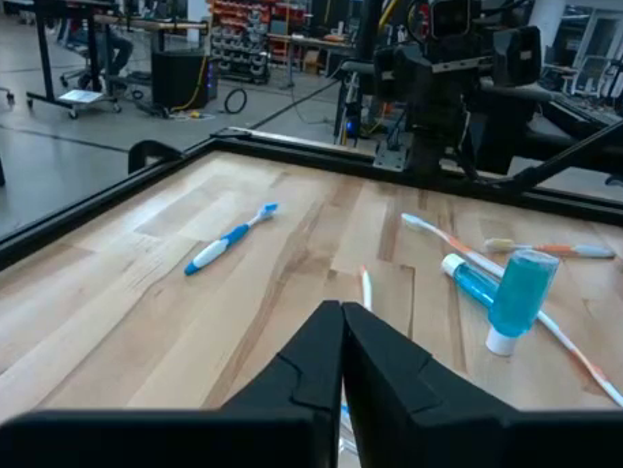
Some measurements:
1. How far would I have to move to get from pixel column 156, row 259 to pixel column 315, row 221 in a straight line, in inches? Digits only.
5.9
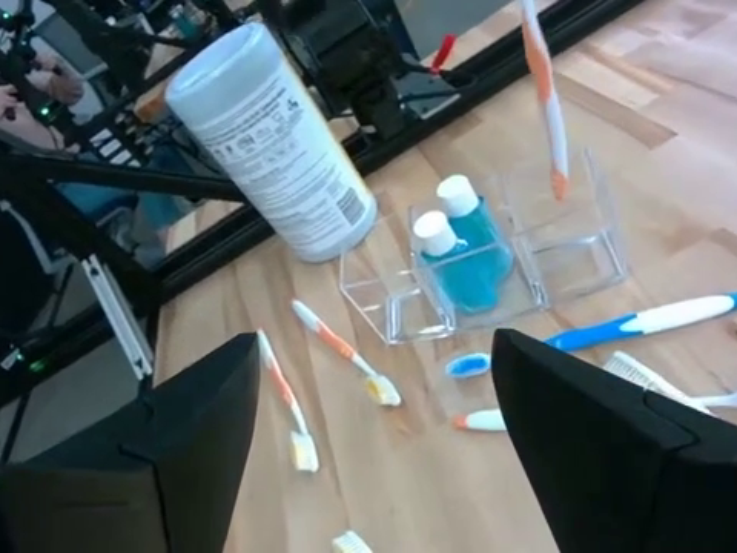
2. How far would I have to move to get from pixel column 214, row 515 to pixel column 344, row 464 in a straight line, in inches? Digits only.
11.5
